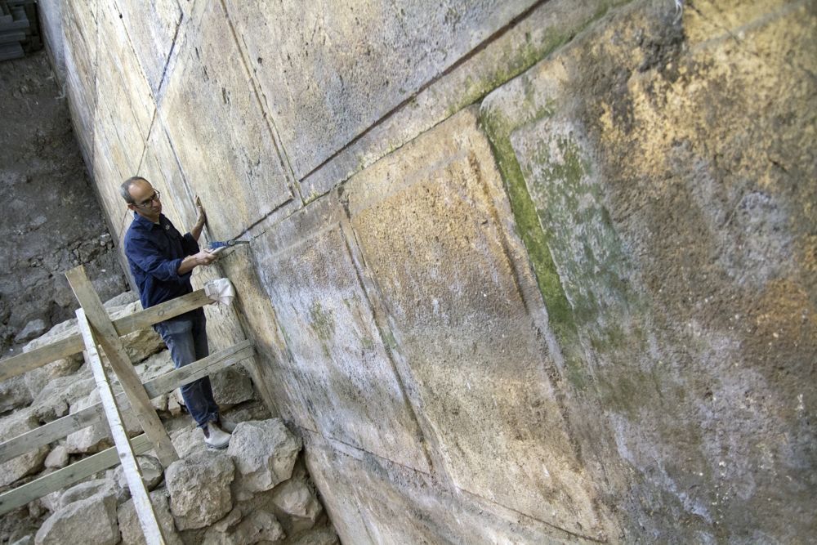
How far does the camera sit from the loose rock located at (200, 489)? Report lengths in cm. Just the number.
340.6
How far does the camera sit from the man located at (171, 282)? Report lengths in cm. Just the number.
364.7
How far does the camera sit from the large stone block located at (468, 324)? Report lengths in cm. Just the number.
194.1
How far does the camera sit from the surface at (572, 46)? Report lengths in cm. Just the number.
143.2
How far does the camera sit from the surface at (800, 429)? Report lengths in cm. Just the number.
133.1
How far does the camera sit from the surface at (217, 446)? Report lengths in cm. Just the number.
372.0
